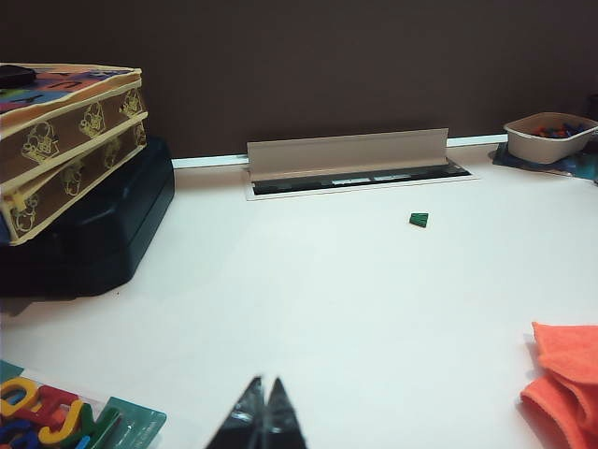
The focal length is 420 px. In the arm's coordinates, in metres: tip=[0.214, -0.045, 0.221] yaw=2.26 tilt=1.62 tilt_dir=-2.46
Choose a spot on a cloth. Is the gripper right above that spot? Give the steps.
Cloth: pixel (565, 387)
Where the gripper would land: below the image
Offset right in the image: about 0.199 m
Offset up in the image: about 0.173 m
Image right, in the arm's axes = (cos(yaw), sin(yaw)) = (cos(2.26), sin(2.26)) = (-0.636, 0.772)
Image up, in the arm's axes = (-sin(yaw), cos(yaw)) = (-0.772, -0.636)
Move = offset right * image right + offset up * image up = 0.199 * (-0.636, 0.772) + 0.173 * (-0.772, -0.636) = (-0.260, 0.044) m
New position = tip + move = (0.214, -0.045) + (-0.260, 0.044) = (-0.046, -0.001) m
Length of the move = sqrt((-0.260)^2 + 0.044^2) = 0.264 m
Lined up (within 0.02 m)? 0.264 >= 0.02, so no
